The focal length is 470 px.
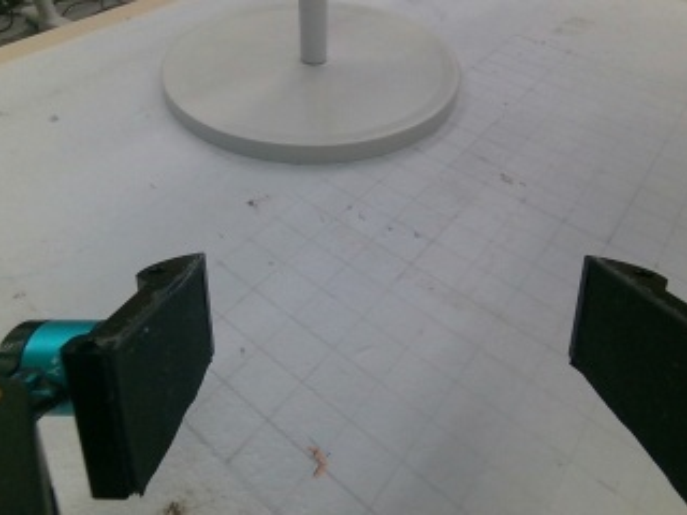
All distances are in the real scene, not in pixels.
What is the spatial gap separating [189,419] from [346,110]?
20.2cm

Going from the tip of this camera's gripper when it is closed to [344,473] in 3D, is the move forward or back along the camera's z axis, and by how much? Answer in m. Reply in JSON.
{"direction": "forward", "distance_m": 0.048}

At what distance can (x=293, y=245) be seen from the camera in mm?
230

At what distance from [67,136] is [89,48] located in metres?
0.117

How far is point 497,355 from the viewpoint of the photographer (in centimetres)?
19.4

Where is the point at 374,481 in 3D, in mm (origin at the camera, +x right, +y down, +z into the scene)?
(11, 77, 160)

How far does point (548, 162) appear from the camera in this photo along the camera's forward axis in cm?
28.2

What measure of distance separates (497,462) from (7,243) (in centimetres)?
24.0

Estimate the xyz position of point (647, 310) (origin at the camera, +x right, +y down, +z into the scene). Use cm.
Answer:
(5.1, 0.9, 7.8)

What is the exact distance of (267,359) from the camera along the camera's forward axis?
7.48 inches

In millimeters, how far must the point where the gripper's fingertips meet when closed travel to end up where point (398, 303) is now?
99

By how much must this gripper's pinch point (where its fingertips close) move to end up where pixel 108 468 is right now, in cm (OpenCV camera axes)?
(-4.5, 2.4, -4.5)

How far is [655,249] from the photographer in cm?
23.8

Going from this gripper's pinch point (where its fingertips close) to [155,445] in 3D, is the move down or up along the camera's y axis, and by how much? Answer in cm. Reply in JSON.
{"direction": "down", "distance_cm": 2.4}

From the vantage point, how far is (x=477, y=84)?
1.111 feet

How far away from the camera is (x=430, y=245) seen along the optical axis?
0.233 metres

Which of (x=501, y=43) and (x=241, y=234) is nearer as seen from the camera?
(x=241, y=234)

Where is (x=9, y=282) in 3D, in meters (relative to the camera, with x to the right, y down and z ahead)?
(-0.152, 0.011, 0.211)

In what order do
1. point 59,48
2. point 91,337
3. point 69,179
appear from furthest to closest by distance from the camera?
point 59,48
point 69,179
point 91,337

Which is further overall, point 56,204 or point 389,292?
point 56,204

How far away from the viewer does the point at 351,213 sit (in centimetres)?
24.7

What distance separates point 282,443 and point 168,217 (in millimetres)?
132

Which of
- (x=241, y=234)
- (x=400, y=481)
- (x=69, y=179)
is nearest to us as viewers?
(x=400, y=481)

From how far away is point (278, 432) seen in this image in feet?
0.560

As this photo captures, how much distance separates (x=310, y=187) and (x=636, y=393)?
20.2 cm

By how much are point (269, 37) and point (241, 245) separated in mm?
203

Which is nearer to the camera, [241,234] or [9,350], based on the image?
[9,350]
